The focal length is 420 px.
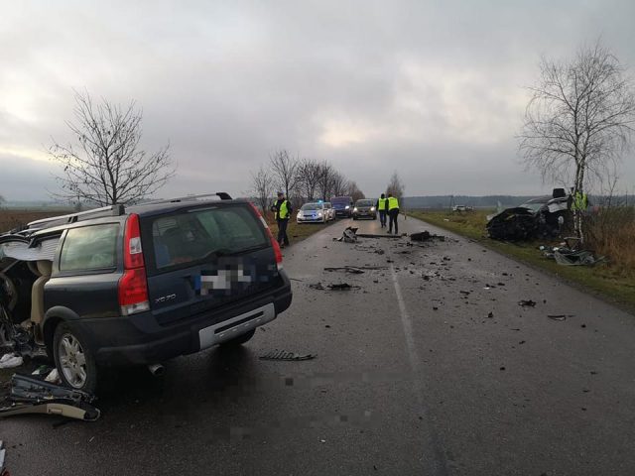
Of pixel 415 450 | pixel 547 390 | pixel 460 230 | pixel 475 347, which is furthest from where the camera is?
pixel 460 230

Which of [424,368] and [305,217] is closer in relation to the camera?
[424,368]

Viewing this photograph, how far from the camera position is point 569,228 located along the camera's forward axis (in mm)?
15117

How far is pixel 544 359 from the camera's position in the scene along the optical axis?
175 inches

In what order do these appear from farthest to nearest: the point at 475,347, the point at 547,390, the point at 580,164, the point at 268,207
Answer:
1. the point at 268,207
2. the point at 580,164
3. the point at 475,347
4. the point at 547,390

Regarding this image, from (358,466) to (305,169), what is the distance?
4771cm

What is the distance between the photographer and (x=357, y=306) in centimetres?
679

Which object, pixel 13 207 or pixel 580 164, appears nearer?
pixel 580 164

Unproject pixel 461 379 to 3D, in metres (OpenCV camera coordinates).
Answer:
(1.35, 1.32, 3.92)

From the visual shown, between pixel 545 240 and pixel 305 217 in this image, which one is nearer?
pixel 545 240

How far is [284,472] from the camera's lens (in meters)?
2.62

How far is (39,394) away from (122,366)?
3.21ft

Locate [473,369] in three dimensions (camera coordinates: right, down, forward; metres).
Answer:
(1.55, 1.30, 4.15)

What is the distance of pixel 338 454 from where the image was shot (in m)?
2.80

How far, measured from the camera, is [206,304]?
3.74 m

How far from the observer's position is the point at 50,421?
3.40m

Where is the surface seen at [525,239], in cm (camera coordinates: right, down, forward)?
(784, 6, 1580)

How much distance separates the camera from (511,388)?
3727mm

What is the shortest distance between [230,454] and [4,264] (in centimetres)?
381

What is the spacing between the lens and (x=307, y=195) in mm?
51062

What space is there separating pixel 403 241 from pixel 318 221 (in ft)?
45.2

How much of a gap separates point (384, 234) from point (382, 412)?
56.9 feet

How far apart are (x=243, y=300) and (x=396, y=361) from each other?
171 centimetres
